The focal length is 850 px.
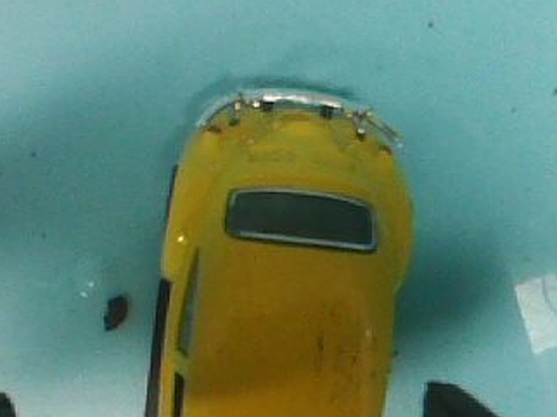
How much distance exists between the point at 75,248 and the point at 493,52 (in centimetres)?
9.1

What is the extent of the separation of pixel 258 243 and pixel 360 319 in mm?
21

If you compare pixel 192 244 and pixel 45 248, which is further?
pixel 45 248

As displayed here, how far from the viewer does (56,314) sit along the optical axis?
0.551 ft

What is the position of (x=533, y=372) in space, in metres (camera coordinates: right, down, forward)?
(0.052, 0.034, 0.179)

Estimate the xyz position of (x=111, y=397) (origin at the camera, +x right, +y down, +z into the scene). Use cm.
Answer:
(-3.4, 3.8, 17.0)

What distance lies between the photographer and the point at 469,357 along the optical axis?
0.178 m

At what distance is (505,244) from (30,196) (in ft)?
0.314

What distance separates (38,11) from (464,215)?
0.093 m

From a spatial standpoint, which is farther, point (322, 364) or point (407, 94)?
point (407, 94)

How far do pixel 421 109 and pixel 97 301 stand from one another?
2.95 inches

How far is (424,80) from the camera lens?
0.172m

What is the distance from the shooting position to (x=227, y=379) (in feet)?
0.452

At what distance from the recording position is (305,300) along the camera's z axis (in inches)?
5.47

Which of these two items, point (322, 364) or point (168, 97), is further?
point (168, 97)

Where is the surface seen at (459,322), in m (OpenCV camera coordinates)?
(0.037, 0.023, 0.177)

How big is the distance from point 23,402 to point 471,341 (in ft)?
0.303

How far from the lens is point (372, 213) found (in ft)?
0.477

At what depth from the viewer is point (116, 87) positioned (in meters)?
0.166

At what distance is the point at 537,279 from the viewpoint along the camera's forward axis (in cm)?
17.8

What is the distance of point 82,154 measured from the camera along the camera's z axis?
6.53 inches
